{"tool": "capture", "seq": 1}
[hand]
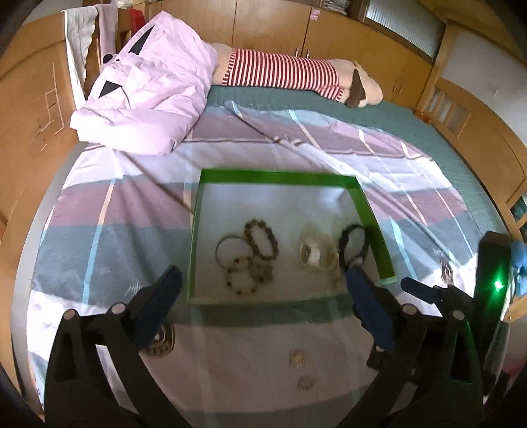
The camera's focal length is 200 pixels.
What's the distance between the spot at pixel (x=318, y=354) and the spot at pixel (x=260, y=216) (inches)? approx 9.6 inches
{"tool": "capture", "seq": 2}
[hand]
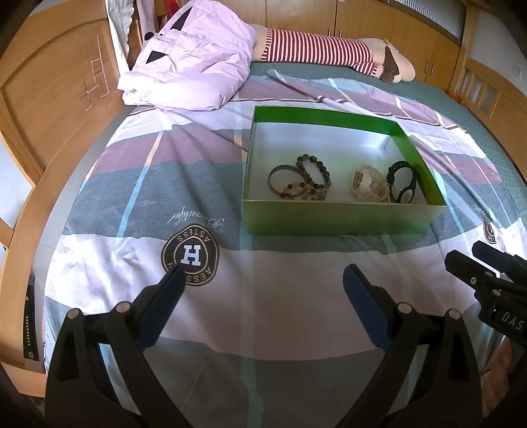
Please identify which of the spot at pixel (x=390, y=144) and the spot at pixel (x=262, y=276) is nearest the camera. The spot at pixel (x=262, y=276), I think.
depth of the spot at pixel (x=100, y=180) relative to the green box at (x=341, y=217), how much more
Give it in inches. It's 4.3 inches farther away.
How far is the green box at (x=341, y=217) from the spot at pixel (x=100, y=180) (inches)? About 18.0 inches.
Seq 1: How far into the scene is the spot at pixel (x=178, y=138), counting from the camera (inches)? It's about 16.7 inches away.
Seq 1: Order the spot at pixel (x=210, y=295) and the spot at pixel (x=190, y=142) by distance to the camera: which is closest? That's the spot at pixel (x=210, y=295).
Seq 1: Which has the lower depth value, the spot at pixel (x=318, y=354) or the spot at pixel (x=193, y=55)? The spot at pixel (x=318, y=354).
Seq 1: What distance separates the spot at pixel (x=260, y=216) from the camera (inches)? It's about 13.8 inches away.
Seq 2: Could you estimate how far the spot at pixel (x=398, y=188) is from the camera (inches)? About 11.7 inches from the camera.
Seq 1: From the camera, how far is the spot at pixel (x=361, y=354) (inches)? Estimated at 8.7 inches.
